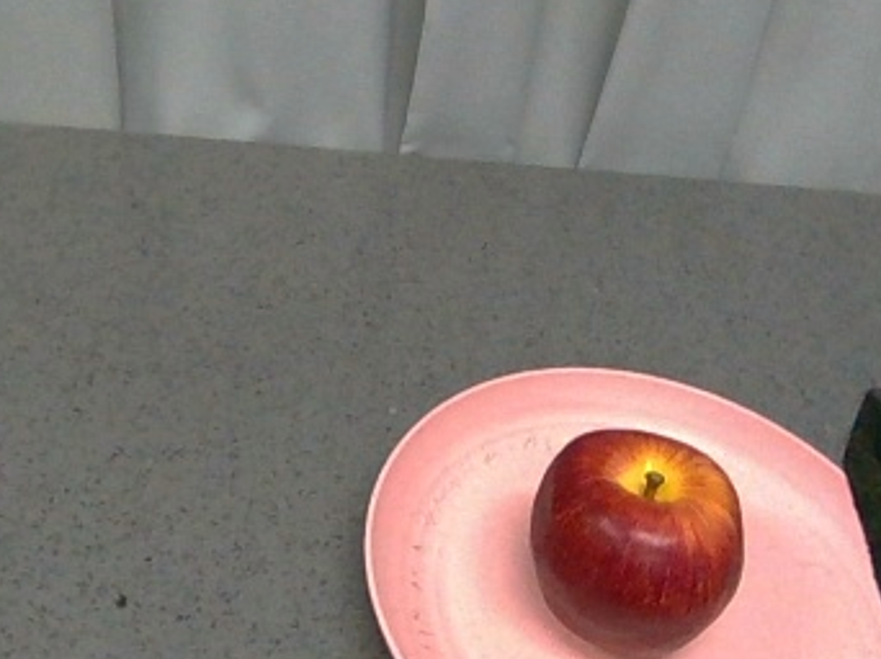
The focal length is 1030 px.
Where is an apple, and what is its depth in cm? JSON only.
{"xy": [634, 523], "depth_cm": 36.0}
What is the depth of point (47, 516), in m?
0.442
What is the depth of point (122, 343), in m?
0.540
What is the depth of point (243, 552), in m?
0.432
